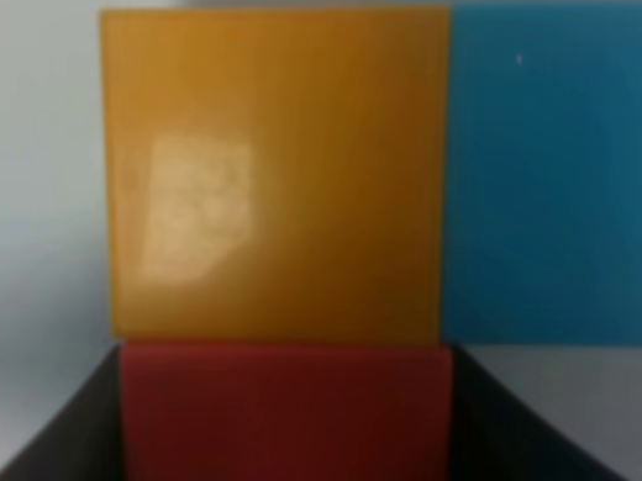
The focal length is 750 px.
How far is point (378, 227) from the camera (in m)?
0.106
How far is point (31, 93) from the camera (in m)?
0.145
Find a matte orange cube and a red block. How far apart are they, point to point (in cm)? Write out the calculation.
Matte orange cube: at (275, 136), depth ≈ 10.4 cm
Red block: at (217, 412), depth ≈ 11.1 cm
Offset across the image ≈ 4.1 cm
Depth offset = 11.1 - 10.4 = 0.7 cm
Straight-line distance = √(offset across the image² + depth offset²) = √(4.1² + 0.7²) = 4.2 cm
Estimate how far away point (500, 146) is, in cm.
10.5
